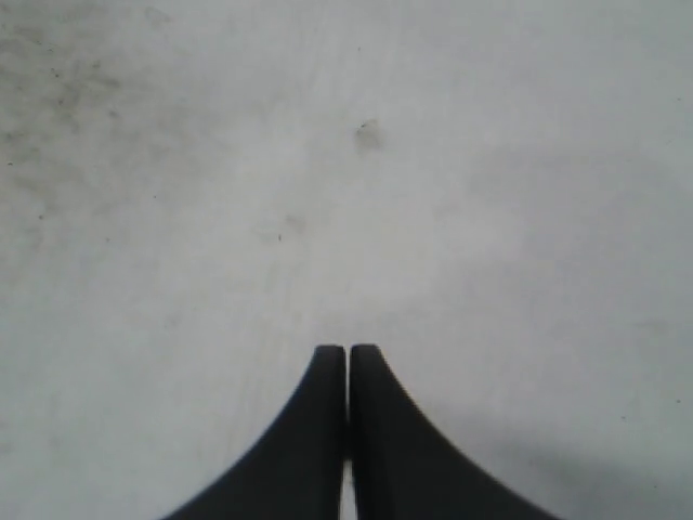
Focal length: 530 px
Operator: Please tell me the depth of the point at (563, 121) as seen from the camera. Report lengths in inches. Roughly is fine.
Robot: Depth: 11 inches.
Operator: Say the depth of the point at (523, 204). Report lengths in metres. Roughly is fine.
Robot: Depth: 0.26 metres.
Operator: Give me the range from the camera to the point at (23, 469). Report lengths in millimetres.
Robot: Depth: 203 millimetres.
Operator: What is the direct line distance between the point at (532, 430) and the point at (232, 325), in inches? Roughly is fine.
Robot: Just about 5 inches.
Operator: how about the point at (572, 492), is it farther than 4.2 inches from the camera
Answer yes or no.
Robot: Yes.
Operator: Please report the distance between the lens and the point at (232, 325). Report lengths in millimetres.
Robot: About 229 millimetres.
